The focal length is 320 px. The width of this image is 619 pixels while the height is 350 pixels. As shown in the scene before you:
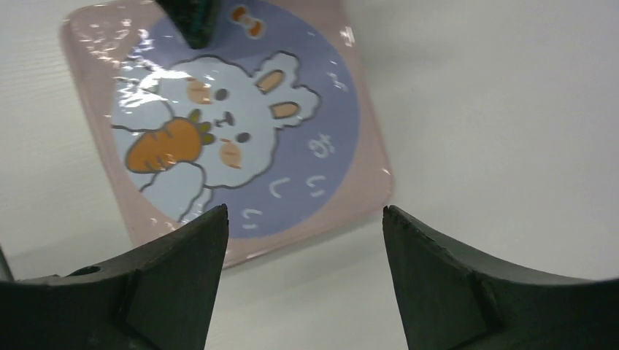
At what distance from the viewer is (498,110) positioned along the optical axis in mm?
327

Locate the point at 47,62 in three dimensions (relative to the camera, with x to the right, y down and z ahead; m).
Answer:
(-0.197, -0.086, 0.237)

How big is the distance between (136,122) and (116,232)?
0.356 feet

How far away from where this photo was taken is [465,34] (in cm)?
31.2

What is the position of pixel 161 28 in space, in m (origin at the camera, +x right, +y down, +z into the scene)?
(-0.094, -0.095, 0.201)

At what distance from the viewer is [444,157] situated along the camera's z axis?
315mm

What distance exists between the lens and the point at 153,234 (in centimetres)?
20.2

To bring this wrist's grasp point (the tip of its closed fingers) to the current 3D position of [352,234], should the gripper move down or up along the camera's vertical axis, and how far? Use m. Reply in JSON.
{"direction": "down", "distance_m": 0.038}

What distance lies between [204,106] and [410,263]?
16.3 cm

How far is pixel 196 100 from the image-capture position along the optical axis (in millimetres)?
207

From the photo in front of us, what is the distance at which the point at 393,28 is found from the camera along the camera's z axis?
0.296 meters

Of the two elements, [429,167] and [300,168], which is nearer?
[300,168]

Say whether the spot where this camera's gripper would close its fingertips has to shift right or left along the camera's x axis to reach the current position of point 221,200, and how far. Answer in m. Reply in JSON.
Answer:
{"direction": "left", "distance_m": 0.056}

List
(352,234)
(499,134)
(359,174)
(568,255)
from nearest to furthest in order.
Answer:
(359,174) < (352,234) < (499,134) < (568,255)

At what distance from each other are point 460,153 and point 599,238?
0.217 metres

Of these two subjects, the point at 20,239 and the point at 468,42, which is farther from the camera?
the point at 468,42

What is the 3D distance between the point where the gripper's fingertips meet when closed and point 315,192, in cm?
7.3

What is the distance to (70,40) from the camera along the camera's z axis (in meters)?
0.188

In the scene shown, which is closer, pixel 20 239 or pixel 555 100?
pixel 20 239

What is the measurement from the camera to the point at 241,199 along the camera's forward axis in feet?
0.697

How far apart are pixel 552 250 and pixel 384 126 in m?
0.248

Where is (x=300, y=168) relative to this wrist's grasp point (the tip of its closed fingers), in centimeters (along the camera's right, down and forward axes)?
(-0.4, -2.2, 7.2)

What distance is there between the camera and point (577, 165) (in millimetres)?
354

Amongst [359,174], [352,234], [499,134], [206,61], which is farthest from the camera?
[499,134]

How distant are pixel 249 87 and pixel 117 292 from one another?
172 mm

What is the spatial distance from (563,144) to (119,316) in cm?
43.6

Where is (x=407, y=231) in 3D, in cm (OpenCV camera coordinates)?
(3.5, 2.0, 11.2)
